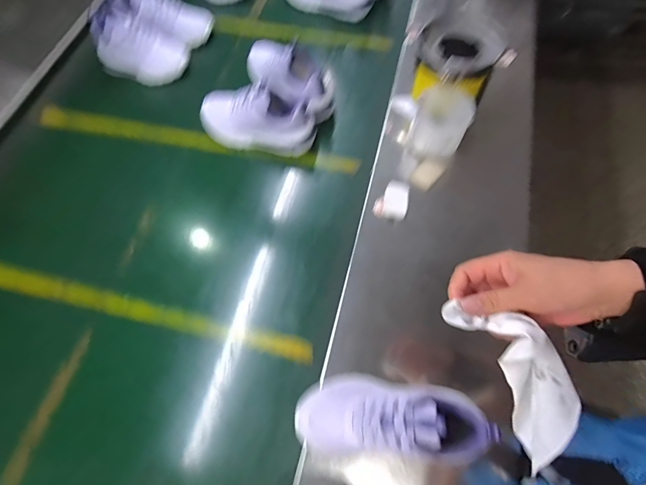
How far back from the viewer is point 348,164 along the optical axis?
0.695 metres

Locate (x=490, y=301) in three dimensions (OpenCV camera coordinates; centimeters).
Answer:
(14.4, 5.1, 31.1)

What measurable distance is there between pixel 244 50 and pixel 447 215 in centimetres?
62.6

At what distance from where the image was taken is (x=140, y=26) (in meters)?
0.758

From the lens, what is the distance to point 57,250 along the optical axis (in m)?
0.812

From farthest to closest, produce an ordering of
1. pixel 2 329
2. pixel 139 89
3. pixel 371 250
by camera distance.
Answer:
pixel 2 329 > pixel 139 89 > pixel 371 250

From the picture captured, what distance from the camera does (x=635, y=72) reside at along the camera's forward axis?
145.8 centimetres

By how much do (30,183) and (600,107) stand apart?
6.594ft

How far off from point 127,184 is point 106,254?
0.193 metres

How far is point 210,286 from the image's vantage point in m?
1.042

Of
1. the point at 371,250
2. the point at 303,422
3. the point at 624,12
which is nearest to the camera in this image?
the point at 303,422

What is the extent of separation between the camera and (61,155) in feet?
2.800

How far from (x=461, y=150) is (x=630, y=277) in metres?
0.404

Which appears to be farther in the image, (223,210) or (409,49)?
(223,210)

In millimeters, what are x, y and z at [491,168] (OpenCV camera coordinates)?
(297, -131, 636)

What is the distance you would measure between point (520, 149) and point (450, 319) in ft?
1.546

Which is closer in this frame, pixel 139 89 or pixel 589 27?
pixel 139 89

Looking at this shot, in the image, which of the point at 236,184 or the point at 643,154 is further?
the point at 643,154

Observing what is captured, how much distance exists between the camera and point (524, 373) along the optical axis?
30.5 cm

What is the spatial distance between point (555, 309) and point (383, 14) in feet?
2.821

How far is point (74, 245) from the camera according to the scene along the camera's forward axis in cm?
84.5

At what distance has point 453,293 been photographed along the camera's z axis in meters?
0.331

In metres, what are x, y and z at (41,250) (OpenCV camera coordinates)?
(-0.613, 0.017, 0.785)
